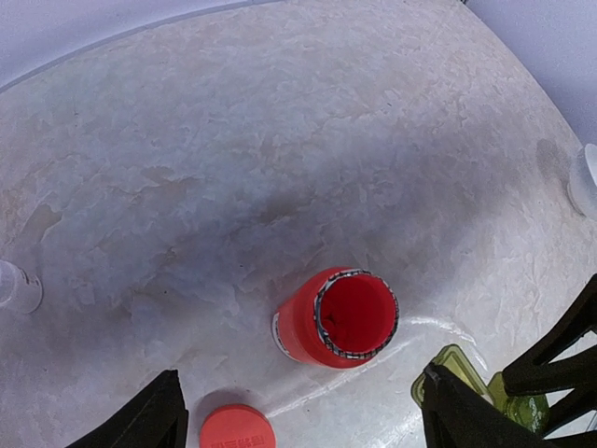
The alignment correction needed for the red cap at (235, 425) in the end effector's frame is 4.3 cm to the left and 11.2 cm down.
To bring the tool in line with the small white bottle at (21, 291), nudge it left.
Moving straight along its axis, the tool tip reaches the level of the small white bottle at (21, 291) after 7.0 cm.
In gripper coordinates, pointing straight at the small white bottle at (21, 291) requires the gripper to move down.
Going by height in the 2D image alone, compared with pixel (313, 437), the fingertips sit higher.
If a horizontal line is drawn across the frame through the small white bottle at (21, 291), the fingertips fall below it.
